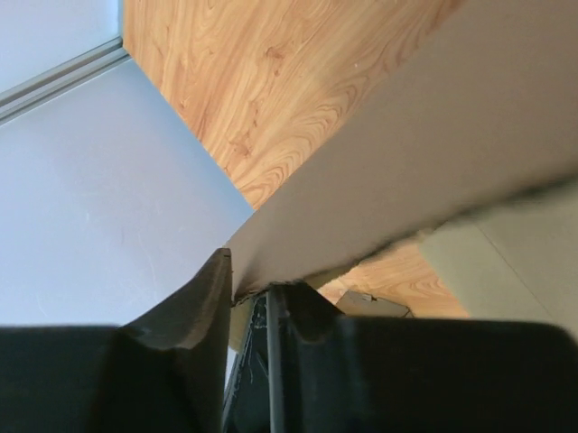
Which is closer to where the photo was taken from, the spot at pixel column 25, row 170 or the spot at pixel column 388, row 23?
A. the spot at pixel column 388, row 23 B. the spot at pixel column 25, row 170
A

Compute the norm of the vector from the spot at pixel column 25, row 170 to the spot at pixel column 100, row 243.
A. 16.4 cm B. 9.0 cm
A

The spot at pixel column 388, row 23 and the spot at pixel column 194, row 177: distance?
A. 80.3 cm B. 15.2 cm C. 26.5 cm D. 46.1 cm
D

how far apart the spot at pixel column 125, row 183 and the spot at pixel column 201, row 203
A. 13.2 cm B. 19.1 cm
A

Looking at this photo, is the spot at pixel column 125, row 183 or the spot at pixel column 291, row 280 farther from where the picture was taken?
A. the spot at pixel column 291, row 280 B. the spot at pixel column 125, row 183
B

